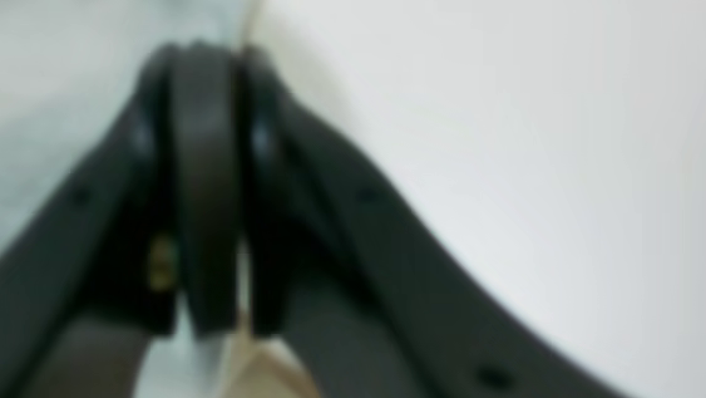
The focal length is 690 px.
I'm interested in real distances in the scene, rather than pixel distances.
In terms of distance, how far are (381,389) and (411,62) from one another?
0.341 ft

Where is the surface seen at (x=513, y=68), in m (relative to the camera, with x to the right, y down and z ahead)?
(0.036, -0.031, 0.167)

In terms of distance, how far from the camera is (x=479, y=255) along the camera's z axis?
0.181m

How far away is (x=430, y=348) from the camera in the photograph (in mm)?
65

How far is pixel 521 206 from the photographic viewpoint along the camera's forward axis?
0.178 meters

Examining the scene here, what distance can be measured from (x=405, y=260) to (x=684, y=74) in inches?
5.04

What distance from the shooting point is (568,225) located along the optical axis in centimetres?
18.2

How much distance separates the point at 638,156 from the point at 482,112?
0.041 meters

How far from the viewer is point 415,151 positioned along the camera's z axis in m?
0.170

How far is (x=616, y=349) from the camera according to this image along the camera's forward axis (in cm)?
19.7

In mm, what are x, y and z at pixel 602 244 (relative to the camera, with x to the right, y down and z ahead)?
(60, 11, 186)

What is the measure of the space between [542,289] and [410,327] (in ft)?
0.415

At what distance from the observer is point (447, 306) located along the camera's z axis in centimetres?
7.0

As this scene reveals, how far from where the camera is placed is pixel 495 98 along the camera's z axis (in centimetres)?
16.9

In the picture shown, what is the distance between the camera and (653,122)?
17.8 centimetres

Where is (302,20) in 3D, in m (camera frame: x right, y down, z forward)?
(-0.012, -0.041, 0.156)
